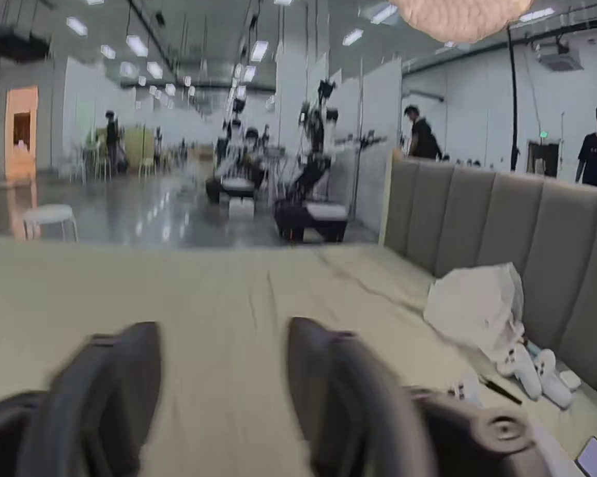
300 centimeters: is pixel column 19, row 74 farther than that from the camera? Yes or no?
yes
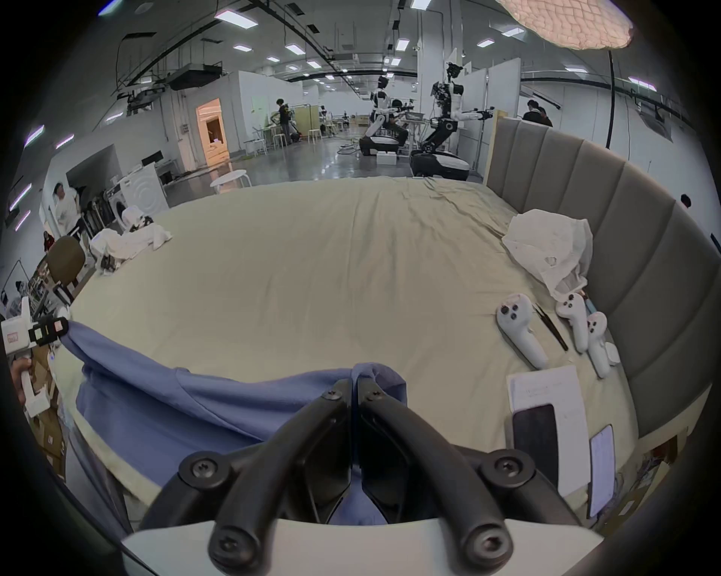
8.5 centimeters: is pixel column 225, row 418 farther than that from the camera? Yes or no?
yes
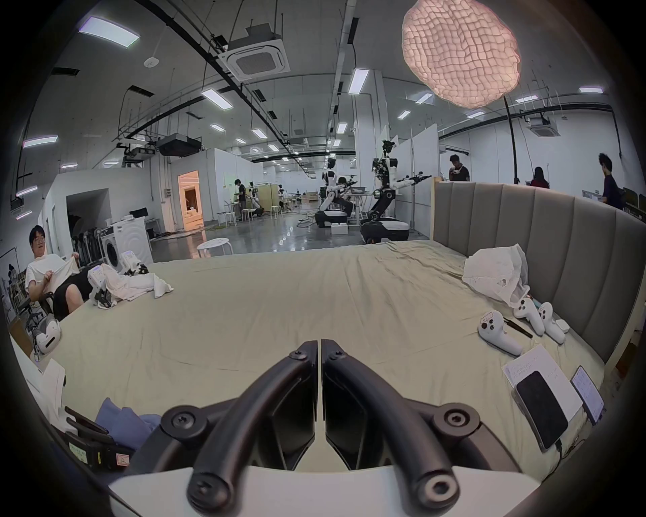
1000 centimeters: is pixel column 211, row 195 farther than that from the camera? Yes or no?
no
